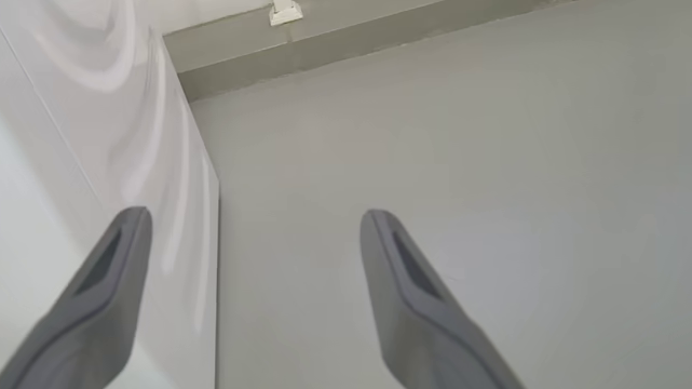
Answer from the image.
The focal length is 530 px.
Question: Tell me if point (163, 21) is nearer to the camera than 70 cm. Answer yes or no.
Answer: No

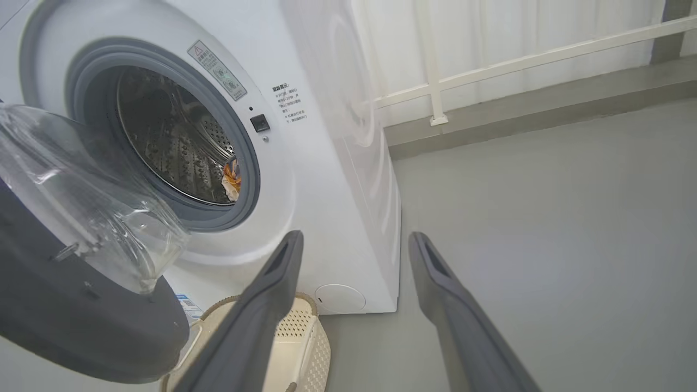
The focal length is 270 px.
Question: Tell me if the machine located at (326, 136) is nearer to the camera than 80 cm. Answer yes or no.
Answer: Yes

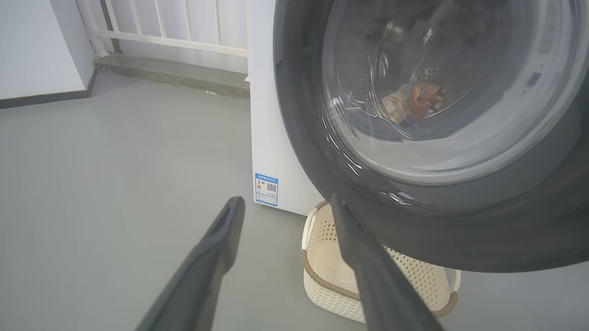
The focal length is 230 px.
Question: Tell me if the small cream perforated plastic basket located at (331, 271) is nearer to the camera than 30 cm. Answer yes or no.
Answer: No

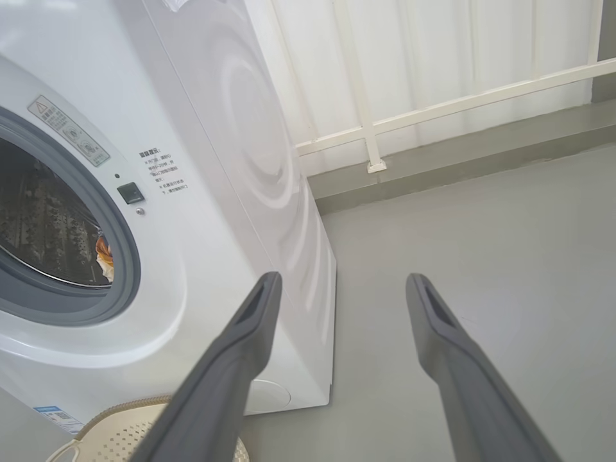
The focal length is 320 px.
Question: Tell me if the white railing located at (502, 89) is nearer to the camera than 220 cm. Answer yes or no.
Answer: Yes

